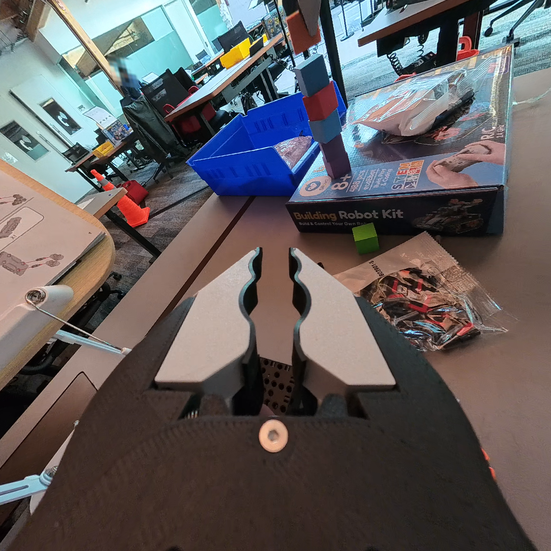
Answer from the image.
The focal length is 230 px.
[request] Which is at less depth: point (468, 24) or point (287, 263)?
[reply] It looks like point (287, 263) is nearer.
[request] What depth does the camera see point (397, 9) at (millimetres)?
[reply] Approximately 1221 mm.
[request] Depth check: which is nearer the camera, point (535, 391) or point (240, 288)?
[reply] It's point (240, 288).
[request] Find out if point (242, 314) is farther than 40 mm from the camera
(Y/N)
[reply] Y.
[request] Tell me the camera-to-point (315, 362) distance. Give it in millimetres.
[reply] Roughly 69 mm from the viewpoint.
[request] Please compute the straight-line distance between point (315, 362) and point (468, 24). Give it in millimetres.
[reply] Best guess: 2784 mm.
